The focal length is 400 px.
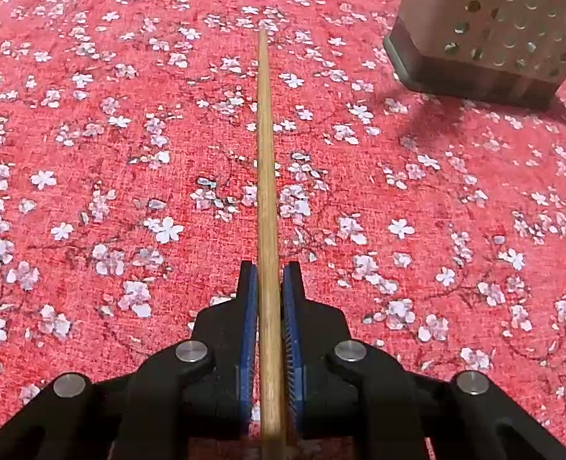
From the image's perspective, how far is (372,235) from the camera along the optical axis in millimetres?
153

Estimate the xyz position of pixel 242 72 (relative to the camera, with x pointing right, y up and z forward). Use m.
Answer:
(-0.021, 0.081, 0.193)

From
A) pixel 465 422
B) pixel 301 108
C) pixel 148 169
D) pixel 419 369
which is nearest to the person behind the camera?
pixel 465 422

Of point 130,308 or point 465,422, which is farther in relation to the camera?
point 130,308

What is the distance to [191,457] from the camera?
0.331 feet

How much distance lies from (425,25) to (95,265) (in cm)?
19.7

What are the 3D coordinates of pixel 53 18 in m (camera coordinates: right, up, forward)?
(-0.150, 0.132, 0.198)

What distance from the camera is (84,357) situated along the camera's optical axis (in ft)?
0.359

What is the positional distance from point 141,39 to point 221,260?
0.477 feet

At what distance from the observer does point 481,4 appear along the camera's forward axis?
162 mm

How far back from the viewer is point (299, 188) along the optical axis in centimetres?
15.8

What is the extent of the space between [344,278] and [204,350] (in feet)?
0.244

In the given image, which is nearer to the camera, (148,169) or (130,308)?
(130,308)

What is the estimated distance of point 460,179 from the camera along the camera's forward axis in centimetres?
17.7

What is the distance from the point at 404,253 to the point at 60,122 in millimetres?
160

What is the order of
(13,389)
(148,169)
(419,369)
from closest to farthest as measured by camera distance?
(13,389)
(419,369)
(148,169)

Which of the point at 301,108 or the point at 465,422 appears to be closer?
the point at 465,422

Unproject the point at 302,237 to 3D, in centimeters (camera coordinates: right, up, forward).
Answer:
(0.7, -0.3, 14.7)

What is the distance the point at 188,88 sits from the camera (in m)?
0.180

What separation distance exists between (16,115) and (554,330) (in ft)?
0.875

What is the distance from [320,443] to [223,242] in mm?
77

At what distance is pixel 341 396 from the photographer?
0.233 ft

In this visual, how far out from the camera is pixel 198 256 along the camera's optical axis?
13.6 cm
